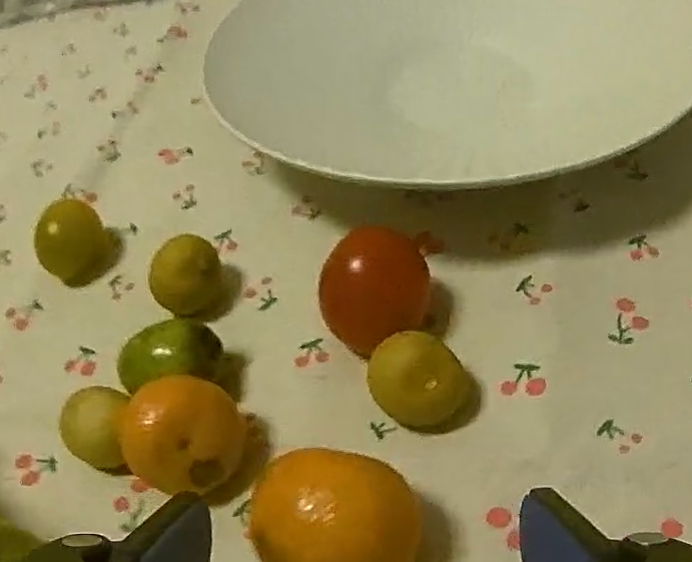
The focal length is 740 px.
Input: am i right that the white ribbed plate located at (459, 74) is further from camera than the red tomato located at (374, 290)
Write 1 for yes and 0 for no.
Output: 1
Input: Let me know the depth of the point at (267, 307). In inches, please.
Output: 10.1 in
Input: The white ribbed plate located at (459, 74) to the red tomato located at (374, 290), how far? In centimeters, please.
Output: 15.0 cm
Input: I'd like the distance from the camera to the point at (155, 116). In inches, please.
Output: 13.8 in
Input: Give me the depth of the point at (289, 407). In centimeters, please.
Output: 22.6 cm
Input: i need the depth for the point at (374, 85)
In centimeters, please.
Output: 32.5 cm
